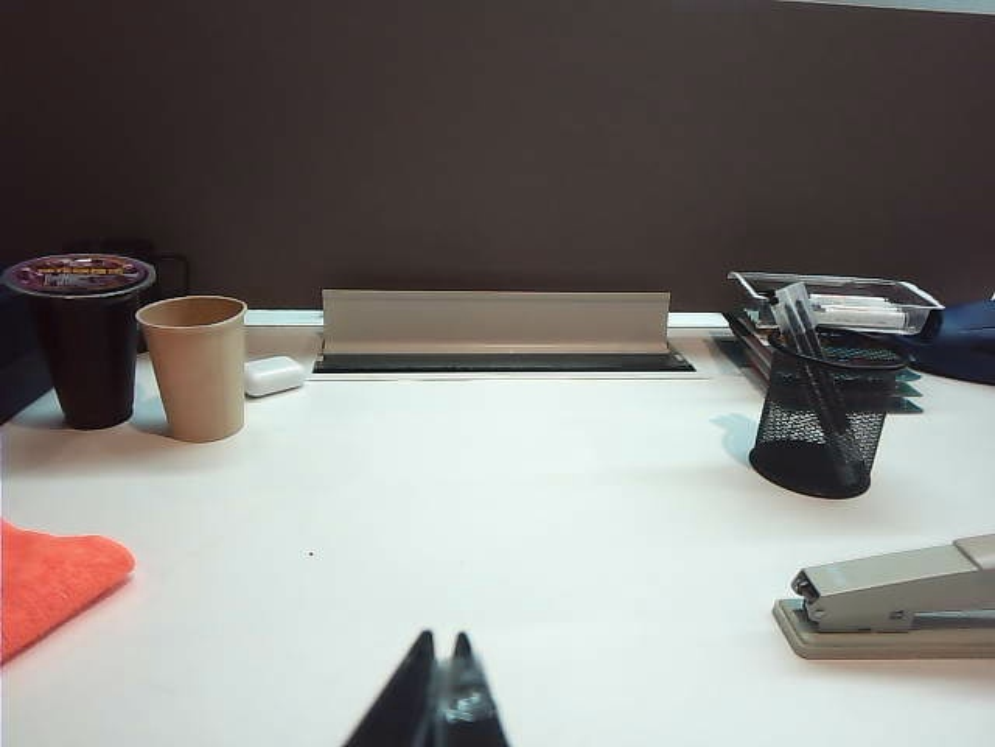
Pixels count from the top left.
**If the gripper were to line up with the stapler near x=918, y=603, would it shift left or right?**
Right.

**Would moving the gripper 100 millimeters in its pointing direction leave it still before the stapler near x=918, y=603? Reply YES or NO.**
YES.

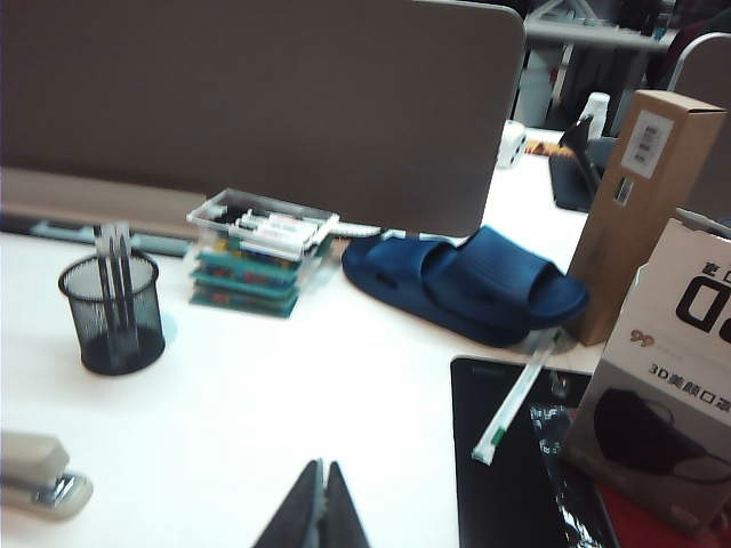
**If the gripper were to line up with the mask box near x=651, y=428, would it shift left or right?**
Right.

**Would moving the gripper 320 millimeters in its pointing direction leave it still before the mask box near x=651, y=428? Reply YES or NO.**
NO.

